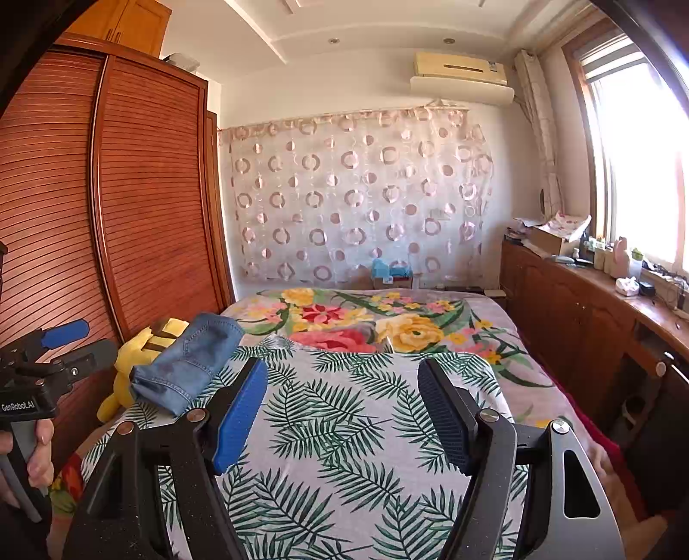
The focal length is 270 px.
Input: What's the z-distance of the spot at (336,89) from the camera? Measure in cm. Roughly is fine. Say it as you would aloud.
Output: one hundred seventy-three centimetres
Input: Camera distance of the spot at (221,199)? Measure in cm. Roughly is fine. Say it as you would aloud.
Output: two hundred seventeen centimetres
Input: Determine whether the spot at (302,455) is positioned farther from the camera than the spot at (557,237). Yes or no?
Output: no
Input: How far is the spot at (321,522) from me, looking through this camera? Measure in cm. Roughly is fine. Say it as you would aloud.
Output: twenty-two centimetres
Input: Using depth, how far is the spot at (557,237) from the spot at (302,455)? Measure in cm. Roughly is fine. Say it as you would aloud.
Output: one hundred seventy-seven centimetres
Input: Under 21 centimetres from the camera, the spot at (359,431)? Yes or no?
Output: no
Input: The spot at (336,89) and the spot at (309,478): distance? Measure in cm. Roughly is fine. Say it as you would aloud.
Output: two hundred forty centimetres
